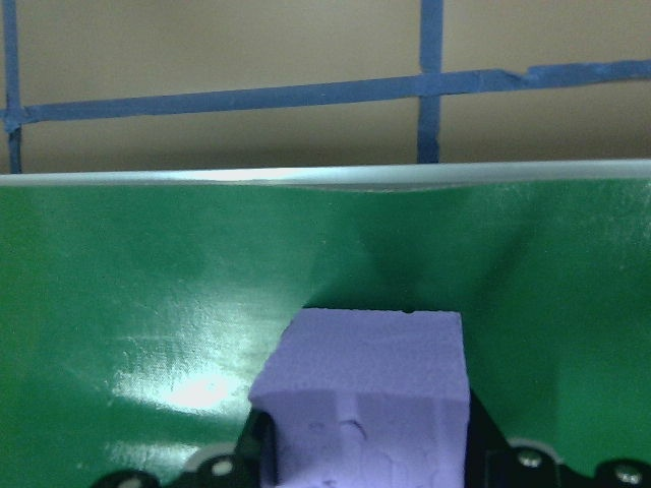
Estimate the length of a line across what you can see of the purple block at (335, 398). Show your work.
Actual size ~ 6.2 cm
Edges: (249, 398), (470, 398)
Size in the image = 470 - 249 = 221 px
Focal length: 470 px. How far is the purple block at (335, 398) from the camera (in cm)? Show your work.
Depth = focal length * actual size / size in the image = 470 * 6.2 / 221 = 13.2 cm
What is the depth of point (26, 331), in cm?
21.1
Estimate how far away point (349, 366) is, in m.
0.142
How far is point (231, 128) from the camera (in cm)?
24.5
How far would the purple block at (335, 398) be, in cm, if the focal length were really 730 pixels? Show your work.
Depth = focal length * actual size / size in the image = 730 * 6.2 / 221 = 20.5 cm
